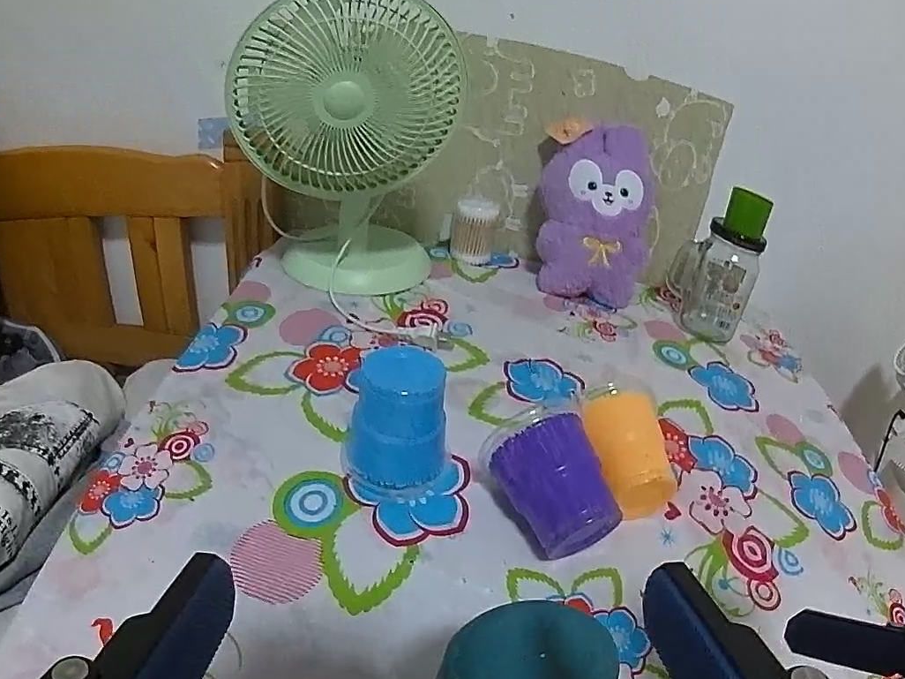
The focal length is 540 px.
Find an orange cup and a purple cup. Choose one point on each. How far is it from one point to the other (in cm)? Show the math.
Orange cup: at (632, 451), depth ≈ 34.6 cm
Purple cup: at (553, 482), depth ≈ 31.8 cm
Difference in the image plane ≈ 6.3 cm
Depth difference = 34.6 - 31.8 = 2.8 cm
Distance = √(difference in the image plane² + depth difference²) = √(6.3² + 2.8²) = 6.9 cm
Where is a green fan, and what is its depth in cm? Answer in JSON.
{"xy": [346, 128], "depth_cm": 42.4}
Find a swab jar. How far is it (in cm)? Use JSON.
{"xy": [474, 229], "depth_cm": 64.9}
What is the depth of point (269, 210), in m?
0.656
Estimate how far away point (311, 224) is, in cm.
70.0
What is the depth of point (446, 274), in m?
0.644
